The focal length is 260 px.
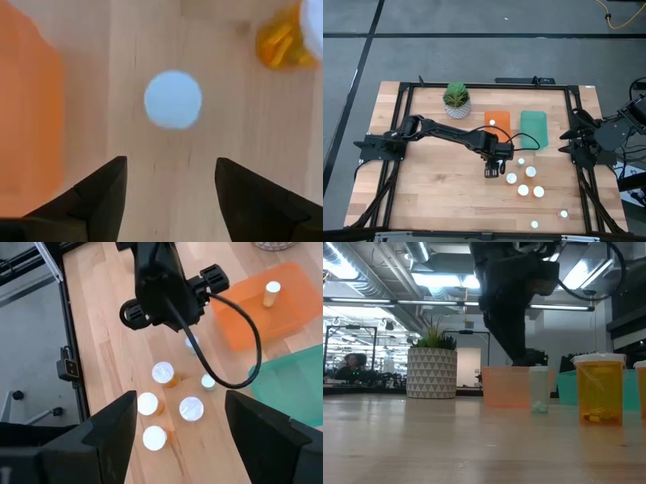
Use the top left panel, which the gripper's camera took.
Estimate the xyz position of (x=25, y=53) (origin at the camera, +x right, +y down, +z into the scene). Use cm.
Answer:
(-9.4, -4.7, 17.4)

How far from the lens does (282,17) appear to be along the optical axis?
0.171m

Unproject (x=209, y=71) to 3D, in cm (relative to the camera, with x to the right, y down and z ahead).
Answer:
(3.3, -3.4, 17.9)

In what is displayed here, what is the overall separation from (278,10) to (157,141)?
0.120 metres

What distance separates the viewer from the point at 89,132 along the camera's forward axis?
0.590 feet

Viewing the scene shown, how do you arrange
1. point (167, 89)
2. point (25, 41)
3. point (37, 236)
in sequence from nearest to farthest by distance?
point (37, 236) < point (167, 89) < point (25, 41)

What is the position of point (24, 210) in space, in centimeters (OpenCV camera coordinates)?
(-10.0, 6.6, 18.2)

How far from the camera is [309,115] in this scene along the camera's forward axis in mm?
183

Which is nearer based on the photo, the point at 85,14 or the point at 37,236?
the point at 37,236

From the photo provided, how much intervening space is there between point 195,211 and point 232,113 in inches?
2.97

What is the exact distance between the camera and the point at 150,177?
184 mm

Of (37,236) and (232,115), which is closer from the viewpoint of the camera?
(37,236)

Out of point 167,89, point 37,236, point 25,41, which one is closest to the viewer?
point 37,236

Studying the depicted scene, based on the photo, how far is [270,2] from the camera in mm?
177

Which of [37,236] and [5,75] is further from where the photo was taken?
[5,75]

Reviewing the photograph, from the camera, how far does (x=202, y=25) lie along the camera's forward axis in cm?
17.7

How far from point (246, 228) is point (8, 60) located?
0.589 feet

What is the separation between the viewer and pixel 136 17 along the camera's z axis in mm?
175

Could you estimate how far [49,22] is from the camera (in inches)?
6.83

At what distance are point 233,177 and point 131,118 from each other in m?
0.107

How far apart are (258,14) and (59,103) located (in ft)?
0.486

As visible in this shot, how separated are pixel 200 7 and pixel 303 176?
5.43 inches

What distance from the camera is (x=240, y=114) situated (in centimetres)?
18.2
